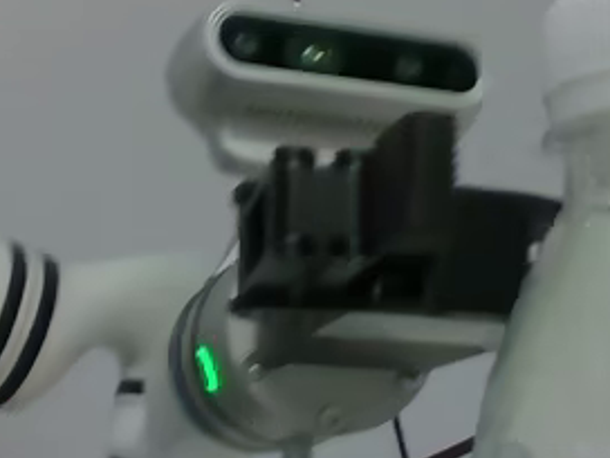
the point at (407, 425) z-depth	82.9cm
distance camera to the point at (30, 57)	74.9cm
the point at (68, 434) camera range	78.7cm
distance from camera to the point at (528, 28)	77.3cm
